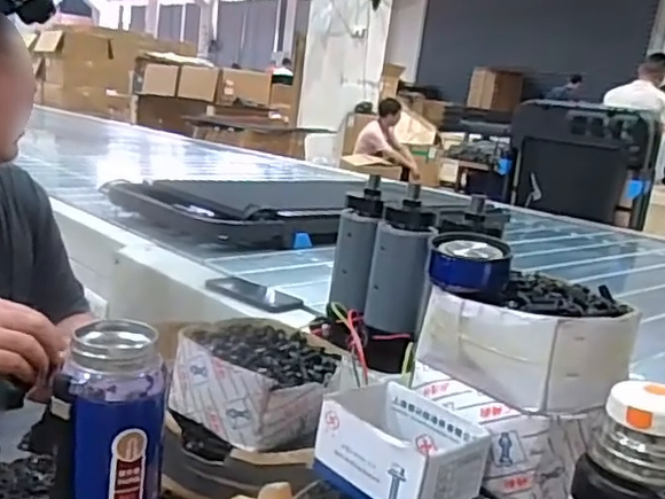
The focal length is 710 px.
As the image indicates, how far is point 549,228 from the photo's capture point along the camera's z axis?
232.4 centimetres

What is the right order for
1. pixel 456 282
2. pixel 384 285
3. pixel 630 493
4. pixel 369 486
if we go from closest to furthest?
pixel 630 493 < pixel 369 486 < pixel 456 282 < pixel 384 285

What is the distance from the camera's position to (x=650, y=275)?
2.361m

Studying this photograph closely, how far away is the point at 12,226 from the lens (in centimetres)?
103.1

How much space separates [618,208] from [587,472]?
2135mm

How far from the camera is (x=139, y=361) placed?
19.38 inches

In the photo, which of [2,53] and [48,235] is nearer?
[2,53]

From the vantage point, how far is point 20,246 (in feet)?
3.402

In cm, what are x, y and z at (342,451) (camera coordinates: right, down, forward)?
(0.7, 16.6, 57.6)

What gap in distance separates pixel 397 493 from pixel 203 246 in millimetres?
1014

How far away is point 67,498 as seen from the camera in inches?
19.01

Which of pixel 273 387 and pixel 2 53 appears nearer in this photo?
pixel 273 387

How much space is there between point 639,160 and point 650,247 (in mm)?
312

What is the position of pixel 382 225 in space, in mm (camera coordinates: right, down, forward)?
(59, -29, 911)

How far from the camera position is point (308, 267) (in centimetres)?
131.3

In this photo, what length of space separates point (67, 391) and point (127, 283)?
2.959 ft

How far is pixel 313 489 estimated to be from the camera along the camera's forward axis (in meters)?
0.605

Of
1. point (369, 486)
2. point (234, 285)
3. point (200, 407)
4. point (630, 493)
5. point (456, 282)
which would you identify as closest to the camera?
point (630, 493)

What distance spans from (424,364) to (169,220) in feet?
3.320

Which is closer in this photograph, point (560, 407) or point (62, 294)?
point (560, 407)

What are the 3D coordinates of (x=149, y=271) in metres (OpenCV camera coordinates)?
(-0.337, 0.041, 1.265)

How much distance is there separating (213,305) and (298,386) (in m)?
0.522

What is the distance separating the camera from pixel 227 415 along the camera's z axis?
0.668 metres
